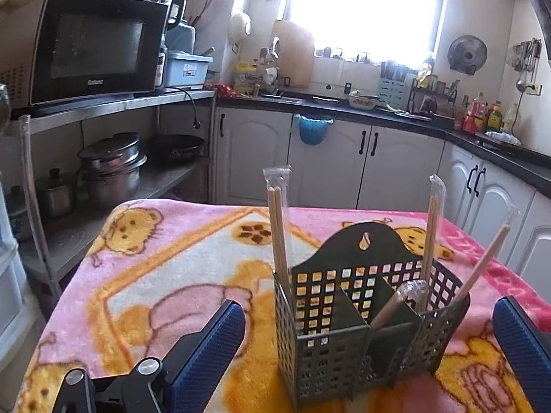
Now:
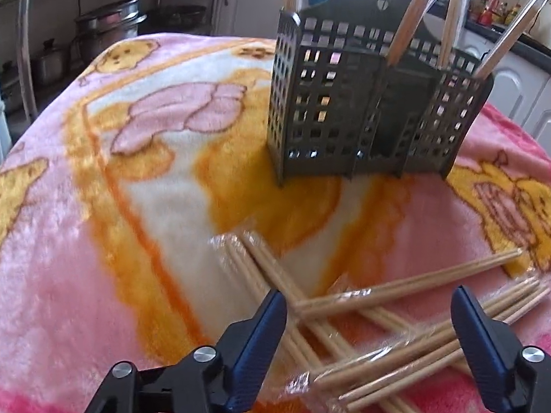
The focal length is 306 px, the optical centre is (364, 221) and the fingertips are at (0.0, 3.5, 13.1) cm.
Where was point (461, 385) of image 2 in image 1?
out of view
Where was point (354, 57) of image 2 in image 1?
[344, 334]
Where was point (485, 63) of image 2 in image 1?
[463, 286]
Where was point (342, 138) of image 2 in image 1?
[342, 378]
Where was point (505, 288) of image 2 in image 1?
out of view
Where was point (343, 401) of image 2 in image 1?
out of view
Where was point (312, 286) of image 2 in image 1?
out of view
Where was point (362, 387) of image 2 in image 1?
out of view
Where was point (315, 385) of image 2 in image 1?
out of view
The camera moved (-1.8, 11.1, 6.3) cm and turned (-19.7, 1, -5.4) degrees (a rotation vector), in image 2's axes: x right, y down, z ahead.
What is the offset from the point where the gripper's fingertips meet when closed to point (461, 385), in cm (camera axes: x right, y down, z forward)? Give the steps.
Match in image 1: out of view, so can't triangulate
Depth by eye ≈ 14.5 cm
Right of the camera ≈ 5.4 cm
Down from the camera ≈ 9.1 cm
Offset = (right, down, depth) − fingertips = (5.4, 9.1, 14.5) − (0.0, 3.5, 13.1) = (5.4, 5.6, 1.4) cm
Between the fingers? no
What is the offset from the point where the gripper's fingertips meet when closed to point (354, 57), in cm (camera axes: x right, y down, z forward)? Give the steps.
Match in image 1: (344, 334)
Lens distortion: too large to triangulate
Depth by eye ≈ 17.6 cm
Right of the camera ≈ -0.6 cm
Down from the camera ≈ -10.5 cm
Offset = (right, down, depth) − fingertips = (-0.6, -10.5, 17.6) − (0.0, 3.5, 13.1) = (-0.6, -14.0, 4.5) cm
Between the fingers? no
